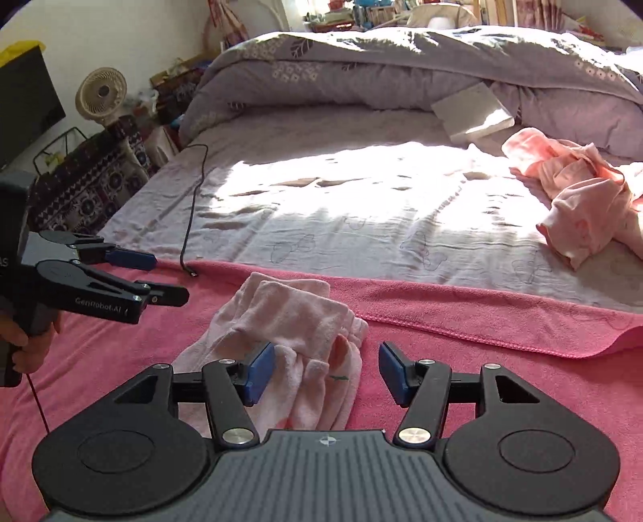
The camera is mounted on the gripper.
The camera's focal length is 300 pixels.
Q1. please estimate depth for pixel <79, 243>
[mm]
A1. Estimated at 213 mm.

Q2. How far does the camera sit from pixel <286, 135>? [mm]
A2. Close to 627 mm.

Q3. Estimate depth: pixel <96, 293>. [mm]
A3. The depth is 150 mm.

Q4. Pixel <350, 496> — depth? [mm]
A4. Approximately 40 mm.

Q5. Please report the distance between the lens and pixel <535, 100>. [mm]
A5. 442 mm, roughly.

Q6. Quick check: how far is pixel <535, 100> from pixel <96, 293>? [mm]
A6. Looks like 765 mm.

